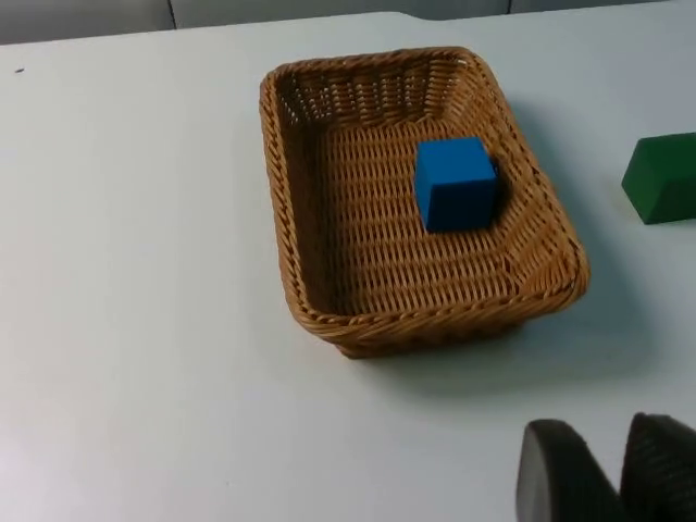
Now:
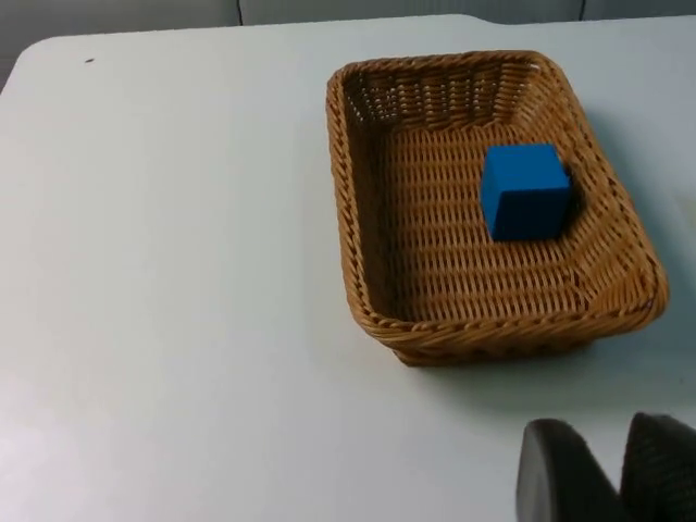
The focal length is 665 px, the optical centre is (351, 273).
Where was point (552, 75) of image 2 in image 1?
[478, 70]
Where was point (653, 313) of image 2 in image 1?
[575, 293]
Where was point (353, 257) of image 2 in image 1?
[290, 256]
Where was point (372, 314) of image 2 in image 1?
[310, 311]
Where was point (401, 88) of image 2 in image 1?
[334, 87]
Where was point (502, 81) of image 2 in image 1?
[432, 77]
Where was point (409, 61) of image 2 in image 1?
[340, 61]
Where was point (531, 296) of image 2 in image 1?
[465, 284]
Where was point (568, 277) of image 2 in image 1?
[499, 264]
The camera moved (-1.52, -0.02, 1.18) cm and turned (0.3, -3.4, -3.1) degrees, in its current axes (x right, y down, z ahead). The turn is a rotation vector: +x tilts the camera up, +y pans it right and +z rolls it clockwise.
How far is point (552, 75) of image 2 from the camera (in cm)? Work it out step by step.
In image 1: (478, 70)
Lens distortion: small
Corrected for the turn = (478, 70) rotated by (-0.3, 3.4, 3.1) degrees = (530, 79)
Disparity in x = 530 - 552 = -22 px
Pixels from centre = 530 - 351 = 179 px
Depth = (focal length · move right - pixels from centre · move ahead) / disparity = (665 · (-1.52) - 179 · 1.18) / (-22) = (-1010.8 - 211.22) / (-22) = -1222.02 / (-22) = 55.5 cm
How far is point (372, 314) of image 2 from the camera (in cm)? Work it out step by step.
In image 1: (310, 311)
Lens distortion: small
Corrected for the turn = (310, 311) rotated by (-0.3, 3.4, 3.1) degrees = (347, 313)
Disparity in x = 347 - 372 = -25 px
Pixels from centre = 347 - 351 = -4 px
Depth = (focal length · move right - pixels from centre · move ahead) / disparity = (665 · (-1.52) - (-4) · 1.18) / (-25) = (-1010.8 - (-4.72)) / (-25) = -1006.08 / (-25) = 40.2 cm
